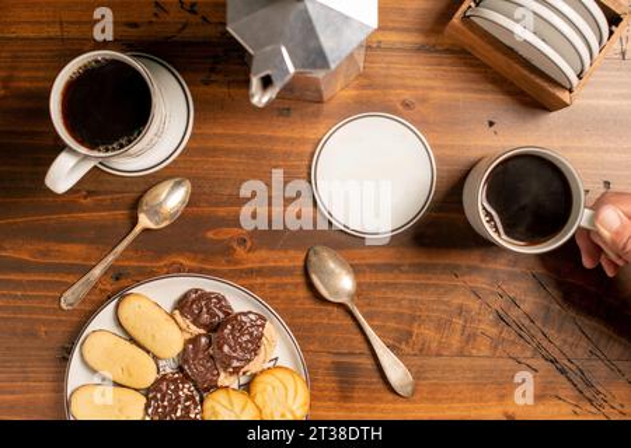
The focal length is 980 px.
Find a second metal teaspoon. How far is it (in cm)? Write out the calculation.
Pixel: (344, 293)
Opposite edges: (313, 247), (411, 395)
Size in pixels = sqrt((411 - 313)^2 + (395 - 247)^2) = 178 px
Real size ≈ 14.0 cm
Depth = focal length * real size / size in pixels = 980 * 14.0 / 178 = 77.1 cm
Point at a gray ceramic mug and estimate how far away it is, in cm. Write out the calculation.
Pixel: (481, 214)
Opposite edges: (463, 191), (593, 213)
Size in pixels = sqrt((593 - 463)^2 + (213 - 191)^2) = 132 px
Real size ≈ 9.8 cm
Depth = focal length * real size / size in pixels = 980 * 9.8 / 132 = 72.8 cm
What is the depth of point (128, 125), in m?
0.724
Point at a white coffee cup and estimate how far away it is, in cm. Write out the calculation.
Pixel: (84, 154)
Opposite edges: (48, 186), (146, 69)
Size in pixels = sqrt((146 - 48)^2 + (186 - 69)^2) = 153 px
Real size ≈ 11.2 cm
Depth = focal length * real size / size in pixels = 980 * 11.2 / 153 = 71.7 cm
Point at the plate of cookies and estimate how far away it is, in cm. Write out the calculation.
Pixel: (187, 356)
Opposite edges: (72, 356), (302, 356)
Size in pixels = 302 - 72 = 230 px
Real size ≈ 17.9 cm
Depth = focal length * real size / size in pixels = 980 * 17.9 / 230 = 76.3 cm
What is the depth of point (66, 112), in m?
0.720
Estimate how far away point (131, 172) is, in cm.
77.0
